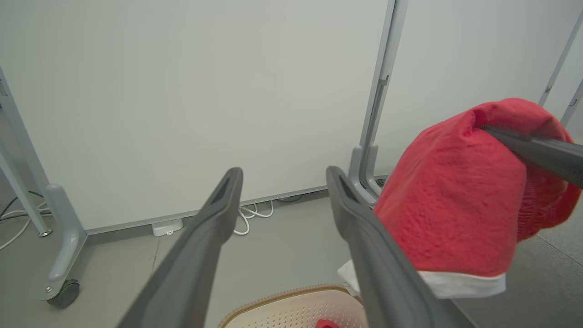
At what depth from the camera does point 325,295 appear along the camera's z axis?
0.449 metres

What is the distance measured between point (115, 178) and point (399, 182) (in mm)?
711

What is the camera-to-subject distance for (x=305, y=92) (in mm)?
693

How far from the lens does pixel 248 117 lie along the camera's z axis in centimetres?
66.1

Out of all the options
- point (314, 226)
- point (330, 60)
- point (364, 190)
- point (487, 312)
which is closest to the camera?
point (487, 312)

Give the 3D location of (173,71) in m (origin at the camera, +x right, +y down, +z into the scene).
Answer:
(-0.292, -0.211, 0.543)

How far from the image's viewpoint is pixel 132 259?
645mm

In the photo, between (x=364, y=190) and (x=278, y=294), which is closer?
(x=278, y=294)

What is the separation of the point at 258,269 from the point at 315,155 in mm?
420

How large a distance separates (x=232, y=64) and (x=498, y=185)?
59.2 centimetres

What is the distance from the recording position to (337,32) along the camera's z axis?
0.645 m

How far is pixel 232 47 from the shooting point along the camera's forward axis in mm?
567

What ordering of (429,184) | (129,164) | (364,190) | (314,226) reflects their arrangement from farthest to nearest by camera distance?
(364,190) > (314,226) > (129,164) > (429,184)

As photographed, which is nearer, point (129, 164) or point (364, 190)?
point (129, 164)

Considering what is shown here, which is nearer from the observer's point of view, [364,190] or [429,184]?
[429,184]

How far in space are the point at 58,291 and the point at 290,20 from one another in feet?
2.893

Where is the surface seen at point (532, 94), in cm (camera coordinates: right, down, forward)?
(124.3, -32.3, 108.0)

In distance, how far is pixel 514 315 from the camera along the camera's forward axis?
0.342m

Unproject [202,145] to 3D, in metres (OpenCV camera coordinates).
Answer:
(-0.260, -0.035, 0.649)

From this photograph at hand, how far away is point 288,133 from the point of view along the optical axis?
733mm

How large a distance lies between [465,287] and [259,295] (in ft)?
1.792

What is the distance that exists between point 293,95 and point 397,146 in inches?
21.55

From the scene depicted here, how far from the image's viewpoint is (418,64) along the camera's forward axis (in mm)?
791
